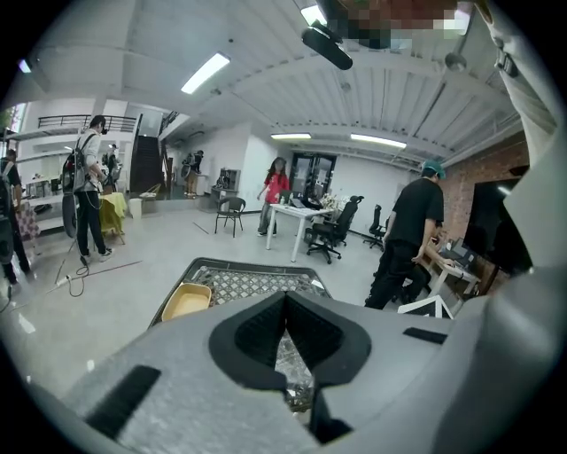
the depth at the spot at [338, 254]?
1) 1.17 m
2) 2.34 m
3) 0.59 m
2
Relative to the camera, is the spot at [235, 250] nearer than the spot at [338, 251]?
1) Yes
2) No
1
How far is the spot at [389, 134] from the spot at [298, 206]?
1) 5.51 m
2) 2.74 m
2
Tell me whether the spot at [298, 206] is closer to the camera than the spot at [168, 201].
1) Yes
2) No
1
